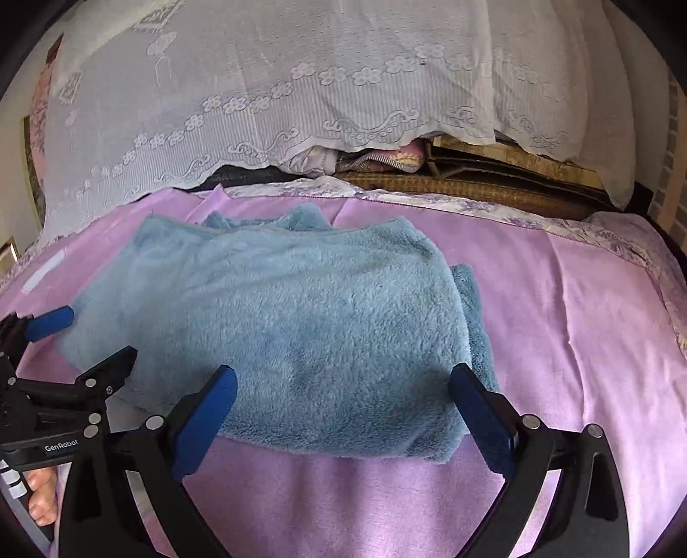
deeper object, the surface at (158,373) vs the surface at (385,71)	the surface at (385,71)
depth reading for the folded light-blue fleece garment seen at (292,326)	146 millimeters
